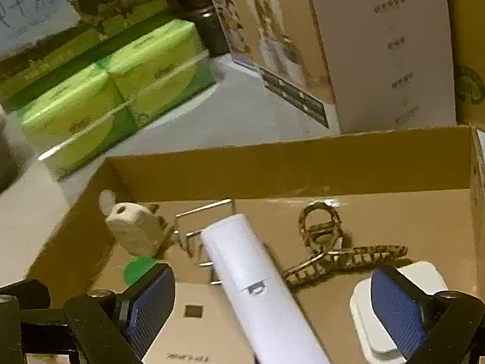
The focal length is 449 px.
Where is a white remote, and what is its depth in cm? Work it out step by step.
Pixel: (267, 314)
Edge pixels: (238, 324), (292, 294)
Size in the image = sqrt((292 - 238)^2 + (324 - 294)^2) = 62 px
True size: about 4.0 cm
Distance = focal length * true size / size in the image = 449 * 4.0 / 62 = 29.0 cm
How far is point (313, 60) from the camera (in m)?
0.309
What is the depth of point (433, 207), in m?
0.337
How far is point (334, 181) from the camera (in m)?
0.368
